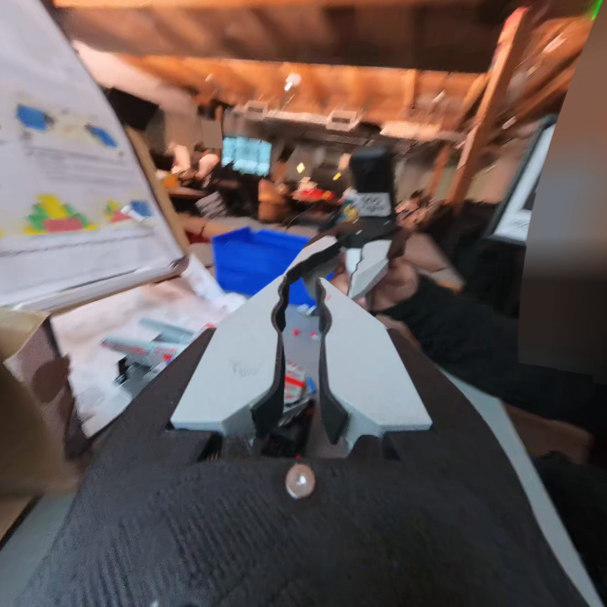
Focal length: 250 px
Query: quick q: the surface at column 177, row 18 under 200 centimeters from the cam? (yes/no)
Result: No.
Query: Which is farther from the spot the photo was taken from, the surface at column 420, row 215 or the surface at column 392, row 208?
Result: I'd go with the surface at column 420, row 215.
Query: Work out how far the surface at column 392, row 208 is from the surface at column 177, row 18. (in cm)
Result: roughly 583 centimeters
Query: Give the depth of the surface at column 176, row 542 relative to the camera. (in cm)
Result: The depth is 4 centimeters.
Query: How far does the surface at column 502, row 50 lie from the point of view of this shot in cm?
Result: Looks like 283 centimeters.
Query: Which of the surface at column 401, row 15 and the surface at column 243, row 14 is at the greater distance from the camera?
Result: That would be the surface at column 243, row 14.
